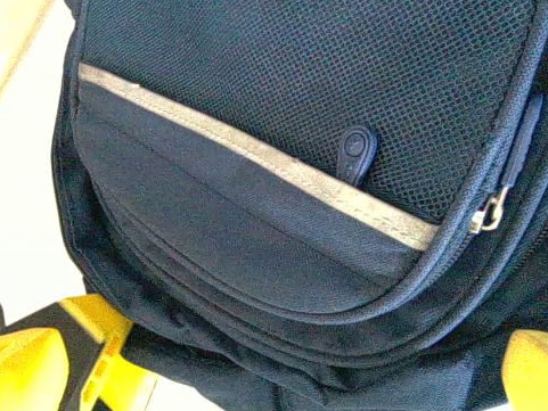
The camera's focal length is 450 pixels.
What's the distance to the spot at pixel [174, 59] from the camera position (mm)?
about 215 millimetres

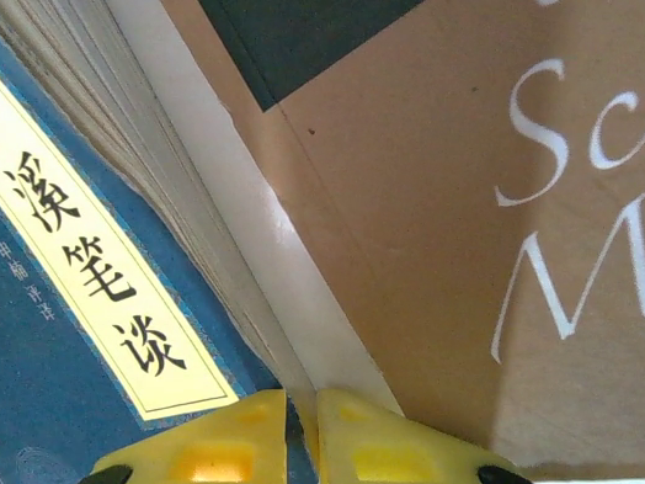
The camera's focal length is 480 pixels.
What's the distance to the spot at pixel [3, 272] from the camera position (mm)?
about 103 millimetres

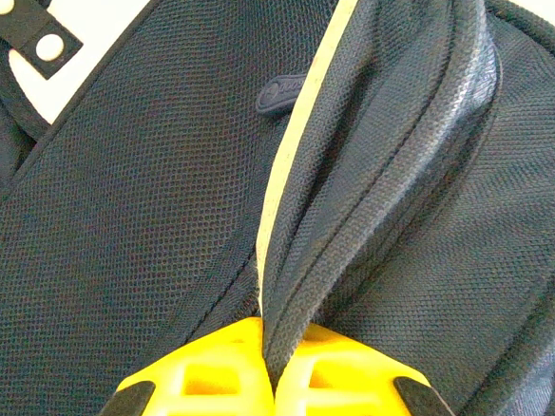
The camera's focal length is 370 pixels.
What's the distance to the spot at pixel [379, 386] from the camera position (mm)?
about 62 millimetres

